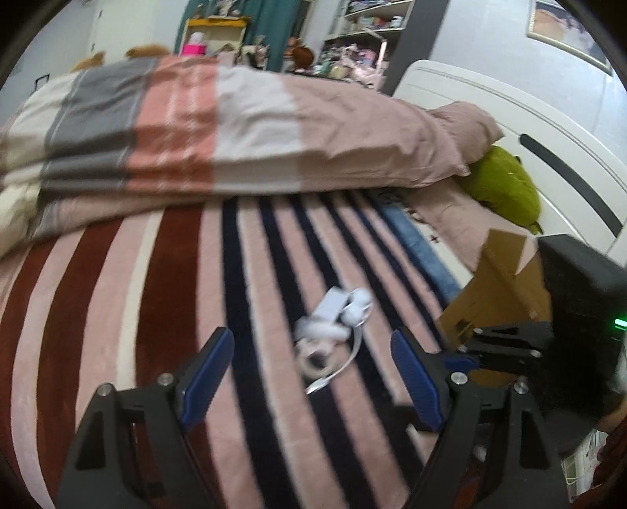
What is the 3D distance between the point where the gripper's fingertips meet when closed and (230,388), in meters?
0.136

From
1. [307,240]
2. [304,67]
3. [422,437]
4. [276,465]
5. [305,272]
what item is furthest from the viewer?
[304,67]

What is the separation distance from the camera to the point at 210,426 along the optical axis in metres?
0.167

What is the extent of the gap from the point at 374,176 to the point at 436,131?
0.725 feet

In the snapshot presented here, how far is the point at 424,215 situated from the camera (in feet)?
1.852

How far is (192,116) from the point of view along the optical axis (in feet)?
1.064

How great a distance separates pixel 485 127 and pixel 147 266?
84.6 centimetres

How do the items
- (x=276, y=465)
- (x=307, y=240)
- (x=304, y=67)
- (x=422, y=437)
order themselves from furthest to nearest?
(x=304, y=67)
(x=307, y=240)
(x=422, y=437)
(x=276, y=465)

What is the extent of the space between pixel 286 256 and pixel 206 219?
0.151 metres

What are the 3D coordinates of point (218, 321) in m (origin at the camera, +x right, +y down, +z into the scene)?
(-0.106, 0.063, 0.250)

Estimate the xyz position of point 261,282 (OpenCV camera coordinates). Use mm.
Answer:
(-66, 22, 309)

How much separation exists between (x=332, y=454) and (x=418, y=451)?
0.101m

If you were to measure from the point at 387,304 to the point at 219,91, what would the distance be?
491 mm

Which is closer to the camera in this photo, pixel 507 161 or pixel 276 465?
pixel 276 465

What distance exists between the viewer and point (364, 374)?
251 mm

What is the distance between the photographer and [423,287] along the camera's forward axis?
0.389 meters

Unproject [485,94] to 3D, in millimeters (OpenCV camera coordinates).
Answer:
(761, -753, 642)

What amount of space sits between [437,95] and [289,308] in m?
1.282

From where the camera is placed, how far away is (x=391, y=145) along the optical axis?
456mm

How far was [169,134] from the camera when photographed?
0.307 metres

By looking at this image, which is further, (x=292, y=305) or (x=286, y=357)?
(x=292, y=305)

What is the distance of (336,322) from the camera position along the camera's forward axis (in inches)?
11.54

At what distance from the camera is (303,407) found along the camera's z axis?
0.208 m

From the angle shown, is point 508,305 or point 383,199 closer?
point 508,305

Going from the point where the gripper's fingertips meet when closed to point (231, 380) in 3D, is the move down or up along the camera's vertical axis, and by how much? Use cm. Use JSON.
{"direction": "down", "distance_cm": 7.9}

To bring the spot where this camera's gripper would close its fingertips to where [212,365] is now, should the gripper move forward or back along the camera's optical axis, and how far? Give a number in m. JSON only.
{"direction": "back", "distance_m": 0.044}

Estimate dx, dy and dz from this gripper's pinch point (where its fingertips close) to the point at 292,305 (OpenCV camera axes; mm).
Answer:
(-25, 15, 166)
